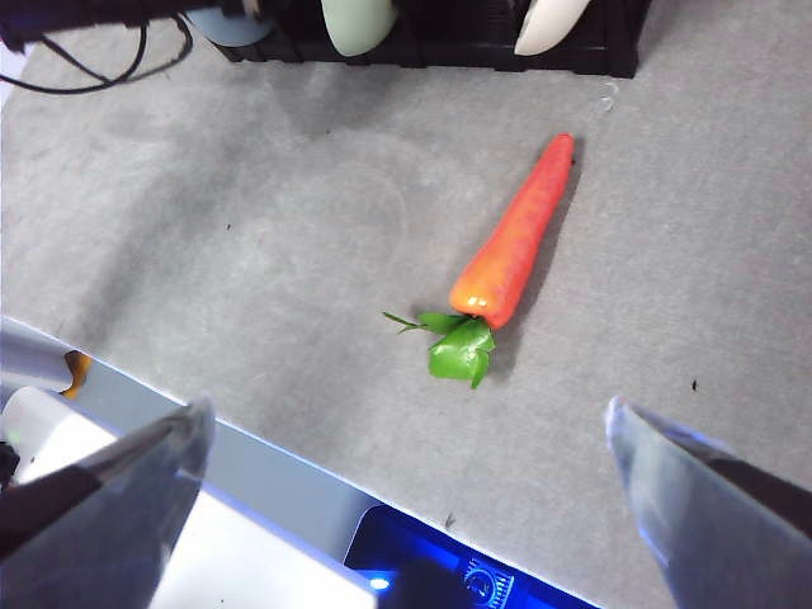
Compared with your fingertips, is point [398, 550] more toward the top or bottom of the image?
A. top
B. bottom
B
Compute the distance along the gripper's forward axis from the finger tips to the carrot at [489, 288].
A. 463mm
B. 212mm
B
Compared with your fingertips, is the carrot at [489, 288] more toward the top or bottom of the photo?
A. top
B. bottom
A
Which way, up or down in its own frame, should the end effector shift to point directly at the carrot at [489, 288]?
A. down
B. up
A
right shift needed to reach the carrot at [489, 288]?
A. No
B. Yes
B
